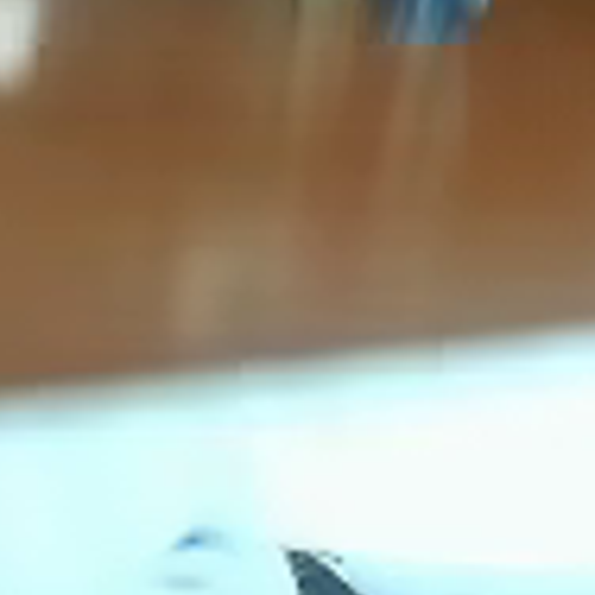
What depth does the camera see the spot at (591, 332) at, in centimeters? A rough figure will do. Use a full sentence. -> Along the camera's viewing axis, the spot at (591, 332) is 103 cm out.
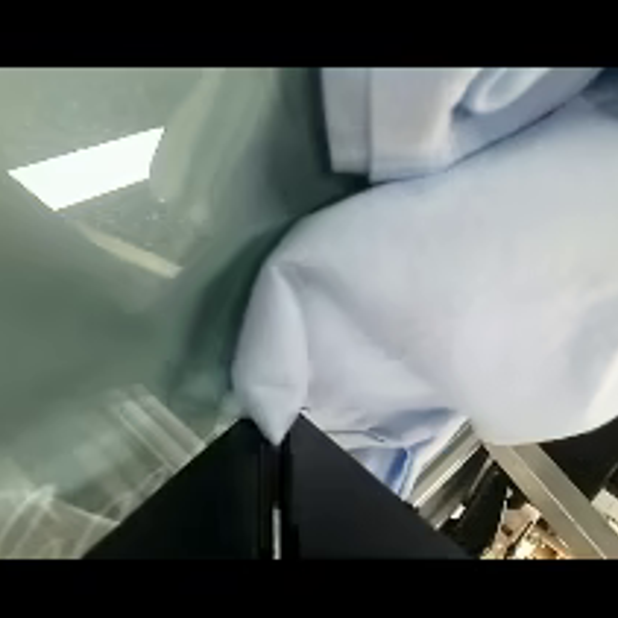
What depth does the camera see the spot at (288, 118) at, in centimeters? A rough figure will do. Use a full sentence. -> Along the camera's viewing axis, the spot at (288, 118) is 13 cm out.
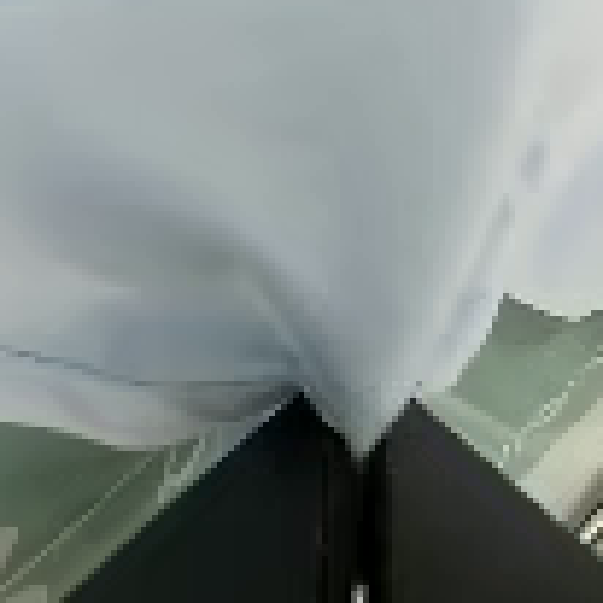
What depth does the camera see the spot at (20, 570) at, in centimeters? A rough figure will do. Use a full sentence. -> Along the camera's viewing axis, the spot at (20, 570) is 31 cm out.
